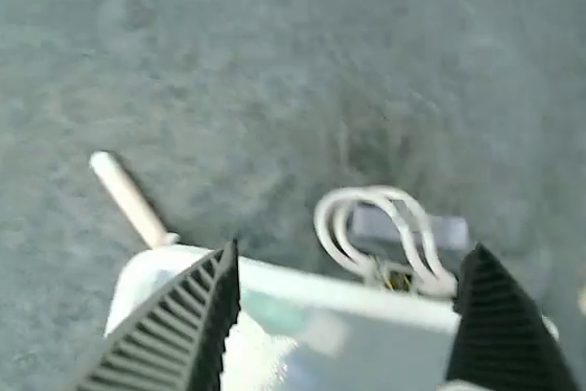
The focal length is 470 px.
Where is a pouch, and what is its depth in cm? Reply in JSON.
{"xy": [353, 367], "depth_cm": 25.2}
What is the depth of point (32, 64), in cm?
28.7
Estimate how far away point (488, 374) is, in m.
0.09
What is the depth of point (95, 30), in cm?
29.0
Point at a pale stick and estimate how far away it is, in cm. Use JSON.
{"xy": [130, 200], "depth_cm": 26.0}
